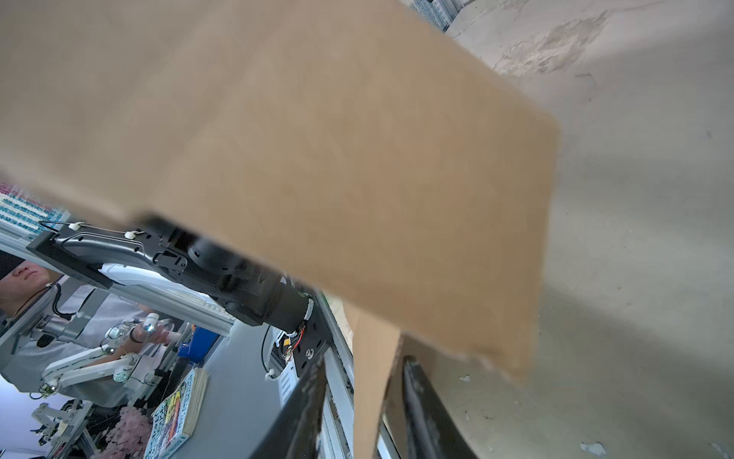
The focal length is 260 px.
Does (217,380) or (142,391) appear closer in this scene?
(217,380)

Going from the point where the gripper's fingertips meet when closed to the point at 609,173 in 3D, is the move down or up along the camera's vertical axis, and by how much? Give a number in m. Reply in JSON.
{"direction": "up", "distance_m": 0.092}

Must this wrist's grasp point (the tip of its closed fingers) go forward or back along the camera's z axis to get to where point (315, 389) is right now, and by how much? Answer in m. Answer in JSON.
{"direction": "back", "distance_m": 0.021}

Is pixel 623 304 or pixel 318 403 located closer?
pixel 318 403

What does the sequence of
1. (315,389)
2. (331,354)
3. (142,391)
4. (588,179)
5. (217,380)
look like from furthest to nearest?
(142,391), (217,380), (331,354), (588,179), (315,389)

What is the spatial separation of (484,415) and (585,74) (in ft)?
1.101

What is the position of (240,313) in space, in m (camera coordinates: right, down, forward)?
(-0.172, 0.112, 0.361)

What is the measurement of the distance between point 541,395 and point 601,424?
0.031m

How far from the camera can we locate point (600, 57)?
0.276m

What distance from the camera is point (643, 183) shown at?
0.624ft

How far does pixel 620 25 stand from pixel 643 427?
35.8 cm

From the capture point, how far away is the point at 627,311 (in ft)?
0.534

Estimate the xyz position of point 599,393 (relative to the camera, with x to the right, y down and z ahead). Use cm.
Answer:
(14.2, 9.3, 15.4)

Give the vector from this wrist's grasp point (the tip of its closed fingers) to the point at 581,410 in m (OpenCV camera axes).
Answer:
(0.132, 0.053, 0.061)

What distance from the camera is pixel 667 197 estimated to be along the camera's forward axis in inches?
6.95

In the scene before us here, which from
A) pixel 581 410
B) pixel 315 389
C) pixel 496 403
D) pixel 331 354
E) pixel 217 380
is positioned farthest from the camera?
pixel 217 380

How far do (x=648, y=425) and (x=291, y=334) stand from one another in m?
0.410

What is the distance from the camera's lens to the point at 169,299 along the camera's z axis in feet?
1.956

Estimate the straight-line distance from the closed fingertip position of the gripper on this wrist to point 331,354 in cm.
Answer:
28.4

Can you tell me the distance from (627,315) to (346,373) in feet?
0.886

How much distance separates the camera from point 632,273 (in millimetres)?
170

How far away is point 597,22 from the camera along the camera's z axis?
12.02 inches

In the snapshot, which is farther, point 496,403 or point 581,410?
point 496,403

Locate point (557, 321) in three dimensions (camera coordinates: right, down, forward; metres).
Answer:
(0.141, 0.064, 0.187)

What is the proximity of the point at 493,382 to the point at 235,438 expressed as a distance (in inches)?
16.90

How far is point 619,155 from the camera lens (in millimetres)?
213

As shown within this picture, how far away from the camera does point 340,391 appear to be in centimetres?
30.7
